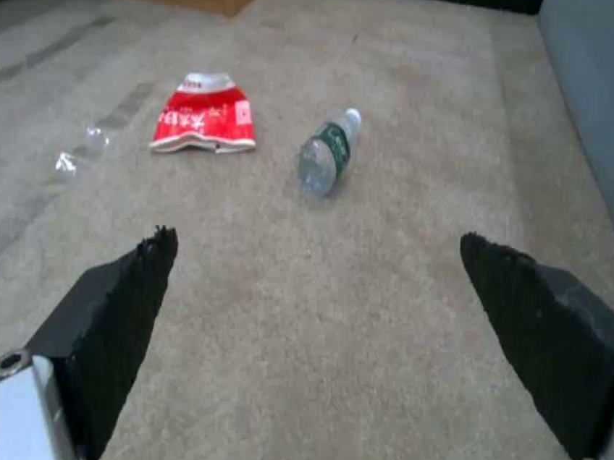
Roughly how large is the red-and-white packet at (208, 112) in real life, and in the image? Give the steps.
Physical span ≈ 14.6 cm
Opposite edges: (161, 112), (251, 113)
Span in the image = √((251 − 161)² + (113 − 112)²) = 90 px
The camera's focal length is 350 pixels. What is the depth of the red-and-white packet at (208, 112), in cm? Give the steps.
Distance from the camera = focal length × physical span ÷ span in the image = 350 × 14.6 ÷ 90 = 56.8 cm
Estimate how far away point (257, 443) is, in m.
0.302
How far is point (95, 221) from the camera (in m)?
0.458
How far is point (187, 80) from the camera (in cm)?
55.9
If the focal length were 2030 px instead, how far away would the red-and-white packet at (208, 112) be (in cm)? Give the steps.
Distance from the camera = focal length × physical span ÷ span in the image = 2030 × 14.6 ÷ 90 = 329.3 cm
